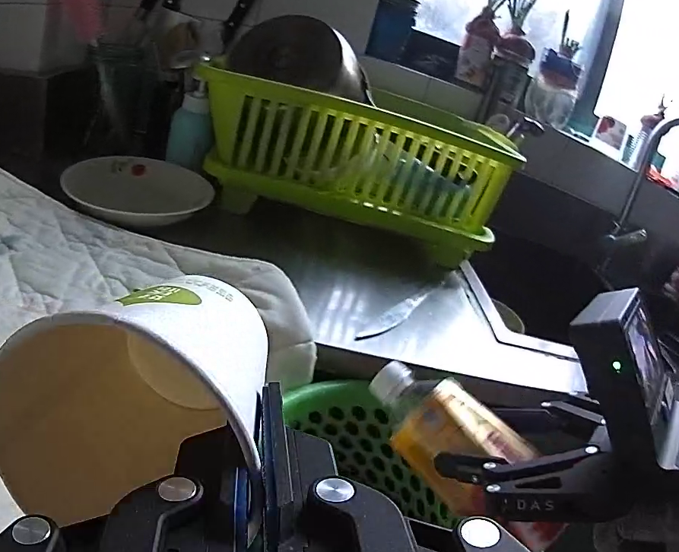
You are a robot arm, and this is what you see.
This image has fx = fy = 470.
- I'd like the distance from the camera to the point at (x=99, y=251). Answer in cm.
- Around 39 cm.
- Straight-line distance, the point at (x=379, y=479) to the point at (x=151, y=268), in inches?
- Roughly 12 in in a straight line.
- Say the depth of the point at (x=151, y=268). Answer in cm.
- Its depth is about 40 cm.
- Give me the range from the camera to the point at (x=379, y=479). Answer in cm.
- 46 cm or so.
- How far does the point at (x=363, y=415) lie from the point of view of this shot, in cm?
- About 43 cm.
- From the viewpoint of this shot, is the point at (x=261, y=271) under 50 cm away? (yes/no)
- yes
